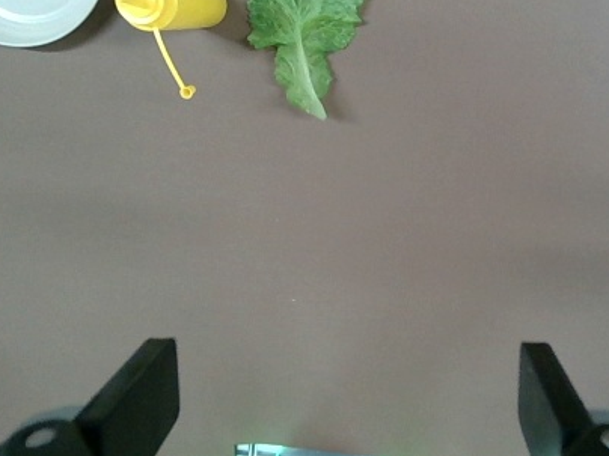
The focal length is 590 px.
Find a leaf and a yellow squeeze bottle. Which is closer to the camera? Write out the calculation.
Leaf: at (306, 2), depth: about 57.0 cm
Yellow squeeze bottle: at (156, 2), depth: about 44.5 cm
Comparison: 44.5 < 57.0
Closer to the camera: yellow squeeze bottle
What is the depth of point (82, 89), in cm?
61.6
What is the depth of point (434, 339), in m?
0.666
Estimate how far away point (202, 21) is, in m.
0.542
